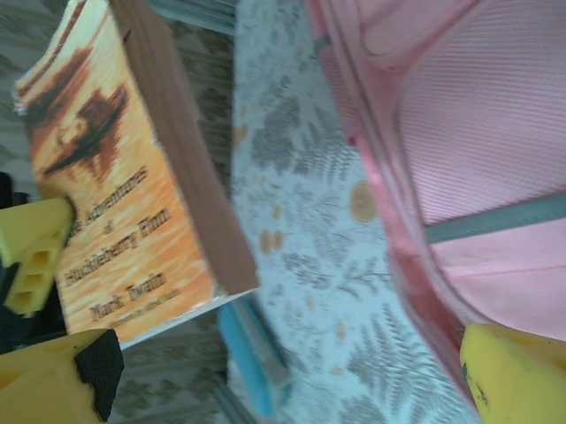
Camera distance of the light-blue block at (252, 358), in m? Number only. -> 0.442
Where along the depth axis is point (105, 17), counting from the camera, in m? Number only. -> 0.166
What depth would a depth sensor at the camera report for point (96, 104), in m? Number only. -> 0.175
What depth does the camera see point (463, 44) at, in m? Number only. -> 0.156
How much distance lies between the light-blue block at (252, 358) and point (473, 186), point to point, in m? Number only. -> 0.374
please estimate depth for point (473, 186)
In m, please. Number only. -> 0.152
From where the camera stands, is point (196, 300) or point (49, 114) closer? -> point (196, 300)
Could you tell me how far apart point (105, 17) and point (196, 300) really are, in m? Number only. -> 0.143
